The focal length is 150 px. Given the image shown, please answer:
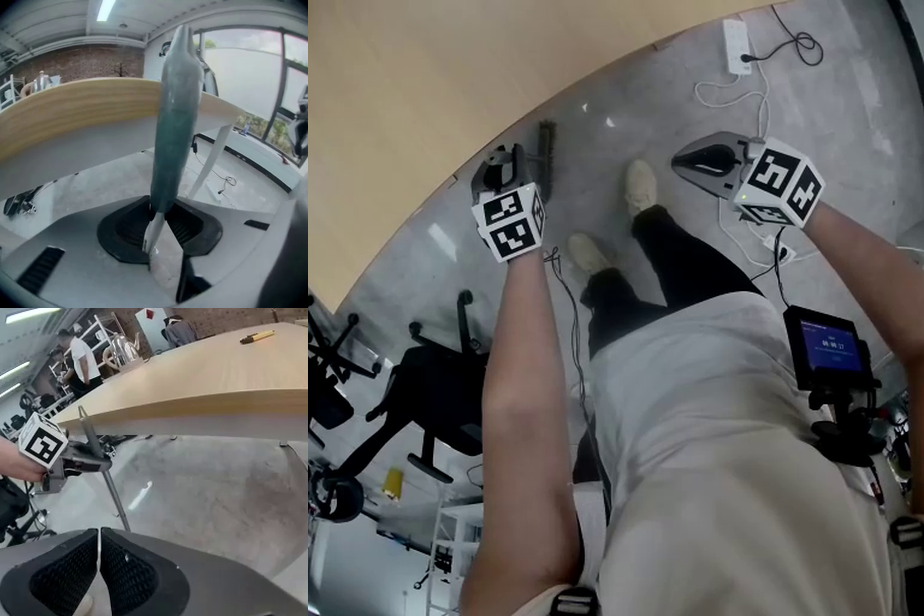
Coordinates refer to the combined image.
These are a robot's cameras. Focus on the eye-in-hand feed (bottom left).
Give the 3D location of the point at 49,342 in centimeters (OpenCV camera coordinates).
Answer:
(-249.5, -328.6, 278.5)

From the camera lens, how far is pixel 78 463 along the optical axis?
27.2cm

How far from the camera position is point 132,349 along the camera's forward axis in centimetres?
66.9

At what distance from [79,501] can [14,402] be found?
4.686m

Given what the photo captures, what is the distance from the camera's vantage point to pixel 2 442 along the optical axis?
0.579 ft

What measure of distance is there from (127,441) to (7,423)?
4485 mm

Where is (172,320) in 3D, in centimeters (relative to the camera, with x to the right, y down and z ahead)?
(37.2, -173.2, 160.5)

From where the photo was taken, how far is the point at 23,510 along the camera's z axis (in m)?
0.670

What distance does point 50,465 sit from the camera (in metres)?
0.226

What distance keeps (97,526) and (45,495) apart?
33.47 inches

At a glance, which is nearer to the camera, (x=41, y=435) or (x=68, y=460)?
(x=41, y=435)

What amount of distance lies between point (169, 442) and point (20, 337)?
370.2 centimetres

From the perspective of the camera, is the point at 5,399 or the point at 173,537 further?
the point at 5,399

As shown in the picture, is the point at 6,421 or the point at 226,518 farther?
the point at 6,421

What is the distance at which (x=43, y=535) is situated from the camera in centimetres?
80.8

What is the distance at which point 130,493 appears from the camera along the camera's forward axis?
105.3 cm

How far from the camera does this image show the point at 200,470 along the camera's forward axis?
1034mm

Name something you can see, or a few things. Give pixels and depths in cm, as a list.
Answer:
- floor [222,490]: 88.1 cm
